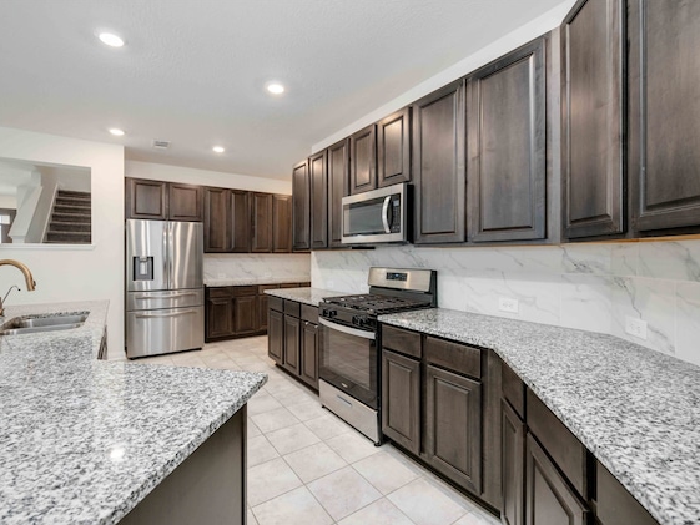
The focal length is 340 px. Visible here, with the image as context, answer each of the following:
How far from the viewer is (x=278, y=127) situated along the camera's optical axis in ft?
11.7

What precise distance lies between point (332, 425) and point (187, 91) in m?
2.95

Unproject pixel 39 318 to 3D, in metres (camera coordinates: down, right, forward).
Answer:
(0.37, -2.07, 2.13)

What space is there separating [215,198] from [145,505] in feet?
16.0

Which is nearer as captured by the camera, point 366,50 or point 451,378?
point 451,378

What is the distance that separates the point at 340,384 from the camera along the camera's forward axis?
8.69 ft

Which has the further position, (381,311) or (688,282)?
(381,311)

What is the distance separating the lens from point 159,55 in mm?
2227

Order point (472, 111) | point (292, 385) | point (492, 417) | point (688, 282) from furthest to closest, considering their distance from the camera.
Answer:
1. point (292, 385)
2. point (472, 111)
3. point (492, 417)
4. point (688, 282)

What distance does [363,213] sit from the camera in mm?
2819

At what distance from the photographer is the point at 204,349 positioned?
4.58 metres

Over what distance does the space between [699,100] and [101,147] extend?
16.2 ft

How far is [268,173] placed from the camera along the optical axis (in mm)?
5608

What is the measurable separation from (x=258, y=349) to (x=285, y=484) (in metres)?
2.87

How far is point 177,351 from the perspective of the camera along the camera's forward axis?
4344mm

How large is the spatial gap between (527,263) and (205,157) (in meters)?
4.22

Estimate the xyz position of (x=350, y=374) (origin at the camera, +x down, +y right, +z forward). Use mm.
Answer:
(842, -9, 2524)

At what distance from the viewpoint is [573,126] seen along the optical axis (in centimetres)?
151

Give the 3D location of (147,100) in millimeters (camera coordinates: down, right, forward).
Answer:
(-1419, -1776, 2854)

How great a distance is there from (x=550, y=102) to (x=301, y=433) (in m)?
2.57

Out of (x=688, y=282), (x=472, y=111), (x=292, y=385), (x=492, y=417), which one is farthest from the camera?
(x=292, y=385)

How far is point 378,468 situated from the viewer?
2.09 meters
